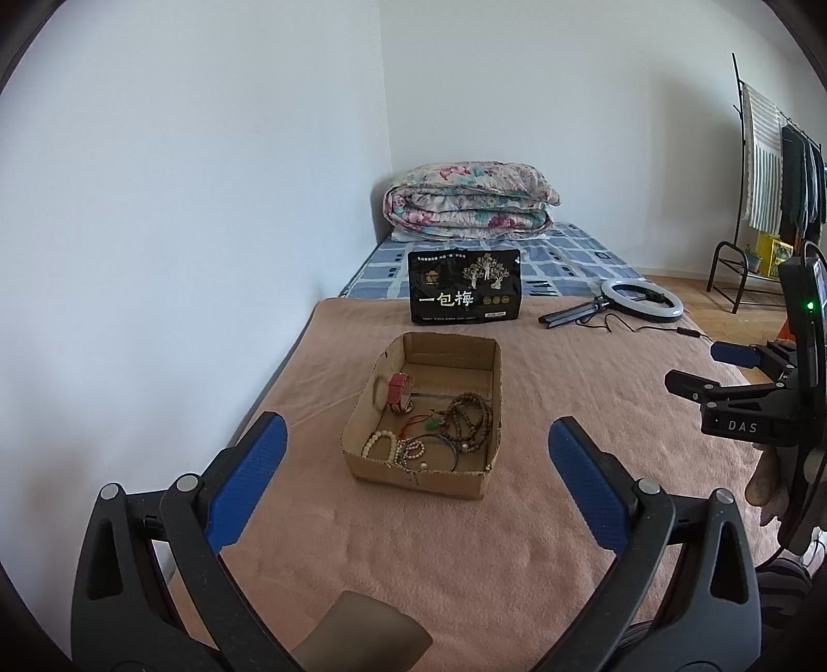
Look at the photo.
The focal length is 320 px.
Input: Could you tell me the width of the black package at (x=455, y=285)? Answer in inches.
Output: 5.8 inches
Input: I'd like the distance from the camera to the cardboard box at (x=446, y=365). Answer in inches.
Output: 20.9 inches
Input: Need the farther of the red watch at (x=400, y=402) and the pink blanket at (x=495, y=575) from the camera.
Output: the red watch
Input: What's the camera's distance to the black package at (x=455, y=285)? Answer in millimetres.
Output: 636 millimetres
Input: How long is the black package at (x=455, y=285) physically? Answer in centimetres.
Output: 23.2 centimetres
